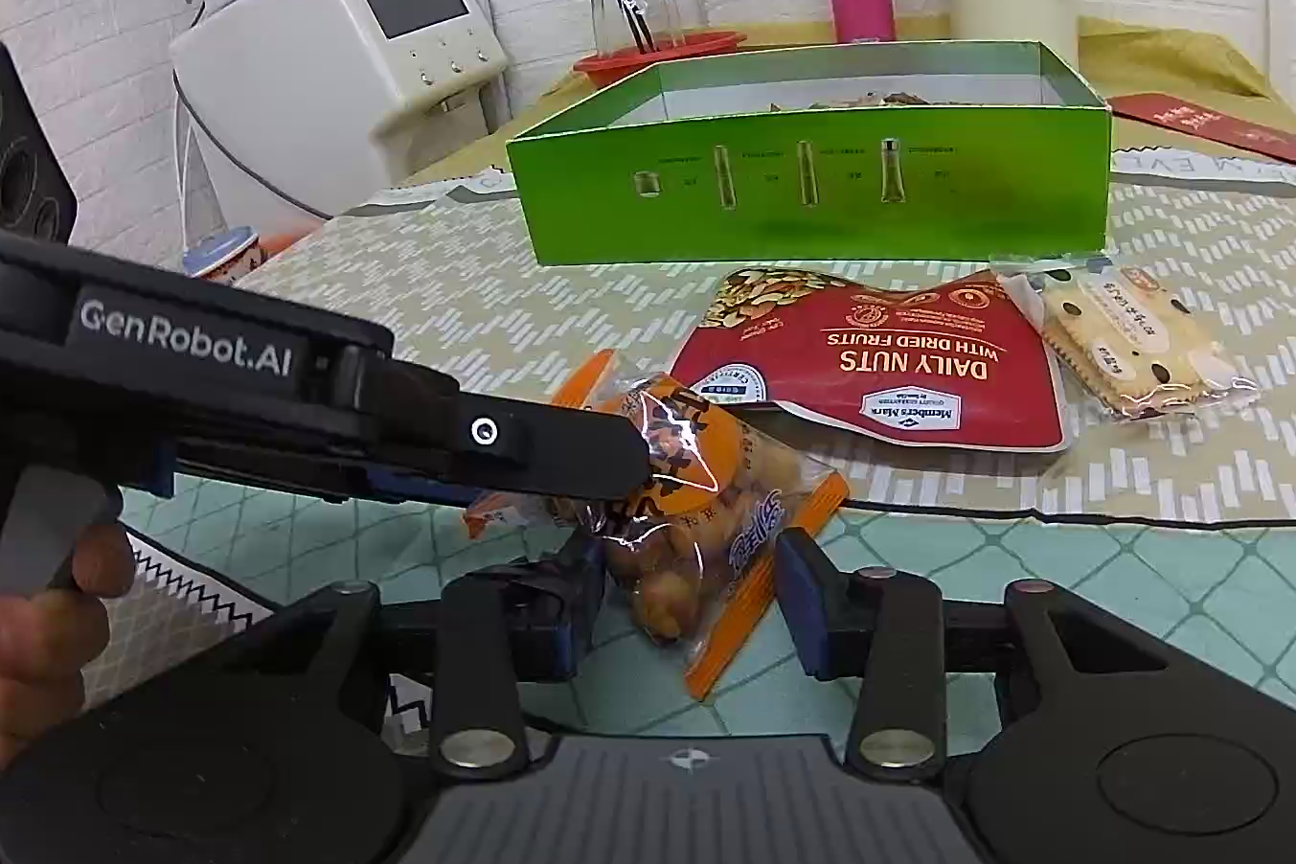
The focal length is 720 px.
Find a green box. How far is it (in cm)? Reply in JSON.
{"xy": [676, 165], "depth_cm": 30.9}
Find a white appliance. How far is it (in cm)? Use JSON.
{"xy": [341, 74], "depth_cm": 69.7}
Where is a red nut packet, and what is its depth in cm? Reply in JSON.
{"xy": [937, 368], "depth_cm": 21.0}
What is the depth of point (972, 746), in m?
0.111
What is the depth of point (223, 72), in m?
0.754
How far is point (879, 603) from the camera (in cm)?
8.7
